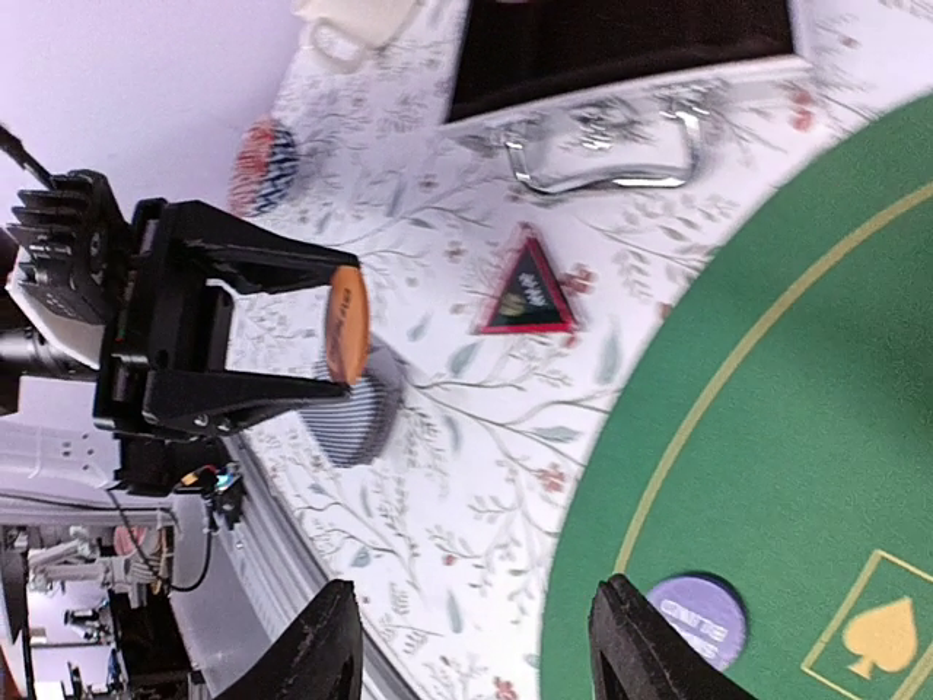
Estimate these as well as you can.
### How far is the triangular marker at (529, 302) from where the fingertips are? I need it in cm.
17

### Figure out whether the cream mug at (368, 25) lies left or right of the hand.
left

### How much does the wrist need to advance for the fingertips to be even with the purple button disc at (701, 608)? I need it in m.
0.04

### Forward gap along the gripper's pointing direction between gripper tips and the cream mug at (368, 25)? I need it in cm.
39

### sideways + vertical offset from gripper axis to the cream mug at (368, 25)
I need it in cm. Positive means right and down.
(-9, -19)

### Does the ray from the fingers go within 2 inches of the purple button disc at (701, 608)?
no

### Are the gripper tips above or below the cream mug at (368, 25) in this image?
below

